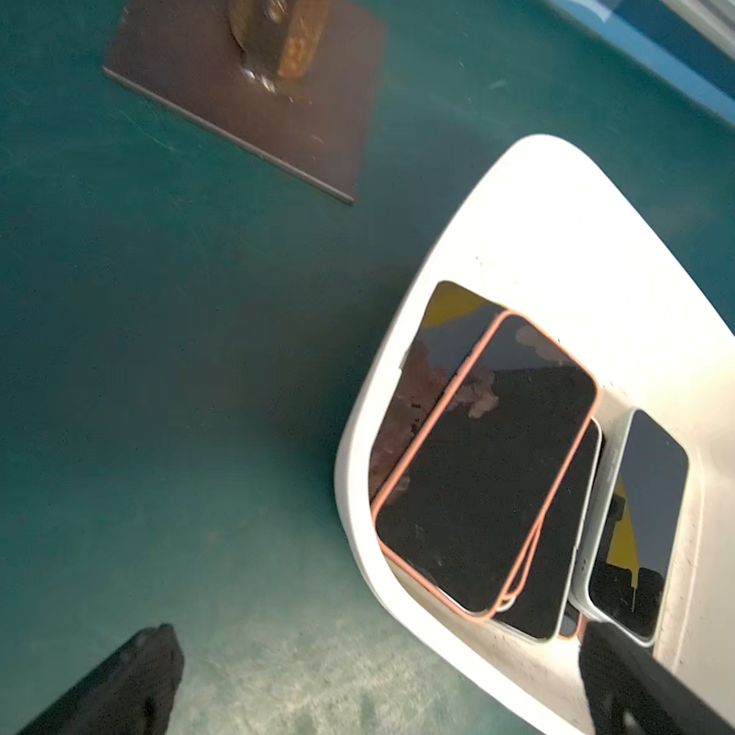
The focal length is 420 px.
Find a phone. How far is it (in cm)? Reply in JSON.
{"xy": [461, 500], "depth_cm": 21.3}
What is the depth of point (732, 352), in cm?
31.3
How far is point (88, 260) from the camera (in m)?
0.198
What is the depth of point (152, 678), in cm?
7.5
